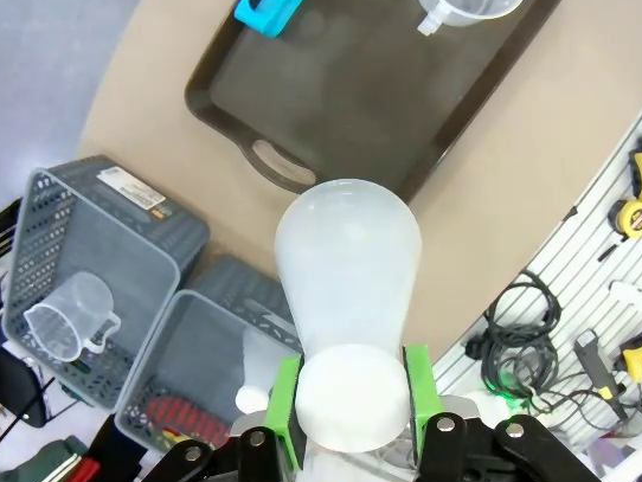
depth of the point at (571, 403) (centimetres): 72.1
depth order the flask at (348, 265) vs the point at (136, 15) - farther: point at (136, 15)
distance from camera to the point at (565, 368) (centimetres): 72.6
